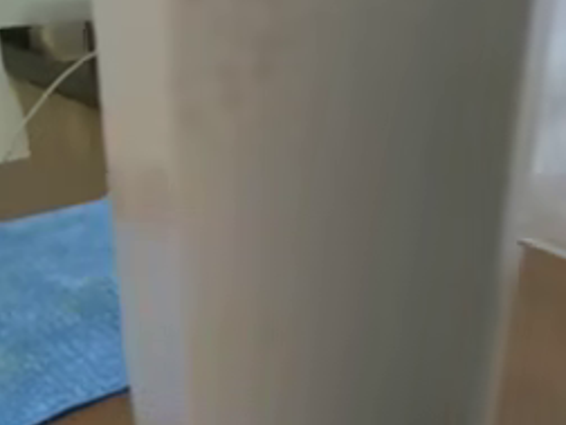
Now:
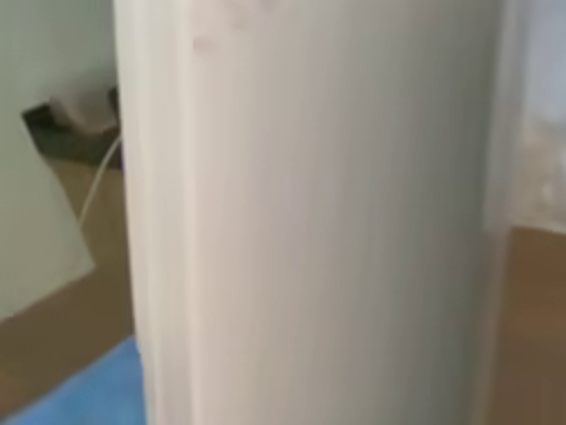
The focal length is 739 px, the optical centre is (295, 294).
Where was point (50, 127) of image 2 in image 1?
[24, 47]
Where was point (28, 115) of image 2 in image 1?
[3, 32]
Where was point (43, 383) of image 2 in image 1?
out of view
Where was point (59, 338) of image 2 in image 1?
out of view
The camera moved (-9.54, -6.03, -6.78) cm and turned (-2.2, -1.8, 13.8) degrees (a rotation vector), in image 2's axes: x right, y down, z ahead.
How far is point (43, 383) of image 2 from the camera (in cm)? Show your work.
Same point in image 1: out of view, so can't triangulate
Estimated depth ≈ 69.2 cm
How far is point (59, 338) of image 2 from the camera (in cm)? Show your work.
Same point in image 1: out of view, so can't triangulate
Estimated depth ≈ 76.2 cm
